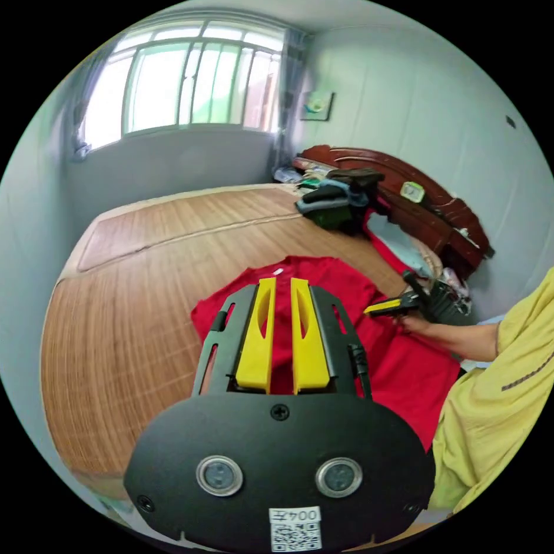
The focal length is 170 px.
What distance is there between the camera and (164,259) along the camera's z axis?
0.62 meters

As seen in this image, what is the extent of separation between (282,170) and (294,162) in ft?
0.72

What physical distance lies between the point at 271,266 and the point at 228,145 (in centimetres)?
226.5

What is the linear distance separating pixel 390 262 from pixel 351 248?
0.27 metres

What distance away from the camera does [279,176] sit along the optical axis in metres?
2.26

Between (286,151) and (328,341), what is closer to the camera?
(328,341)

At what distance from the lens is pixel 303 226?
1032 mm

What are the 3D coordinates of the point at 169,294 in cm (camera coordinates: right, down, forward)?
(-36.5, 5.7, 49.3)

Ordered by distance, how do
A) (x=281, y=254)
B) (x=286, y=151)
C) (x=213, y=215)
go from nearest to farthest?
(x=281, y=254) → (x=213, y=215) → (x=286, y=151)

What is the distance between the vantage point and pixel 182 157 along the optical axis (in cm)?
161.3

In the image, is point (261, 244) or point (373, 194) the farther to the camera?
point (373, 194)

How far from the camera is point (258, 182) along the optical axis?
2.46m

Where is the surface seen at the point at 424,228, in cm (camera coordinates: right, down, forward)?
(127.9, -43.4, 106.5)

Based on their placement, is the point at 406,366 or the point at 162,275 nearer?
the point at 406,366

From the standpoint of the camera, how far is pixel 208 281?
0.57 m

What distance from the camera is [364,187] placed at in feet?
3.25

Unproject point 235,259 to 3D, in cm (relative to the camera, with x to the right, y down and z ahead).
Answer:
(-17.2, -7.5, 68.2)

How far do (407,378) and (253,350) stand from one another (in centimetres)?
58.2

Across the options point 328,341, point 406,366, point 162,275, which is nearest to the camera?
point 328,341

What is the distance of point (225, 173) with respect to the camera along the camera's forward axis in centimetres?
210.5

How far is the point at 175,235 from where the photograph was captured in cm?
76.5

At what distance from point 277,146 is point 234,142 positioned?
683mm

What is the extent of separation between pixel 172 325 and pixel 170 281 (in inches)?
7.52
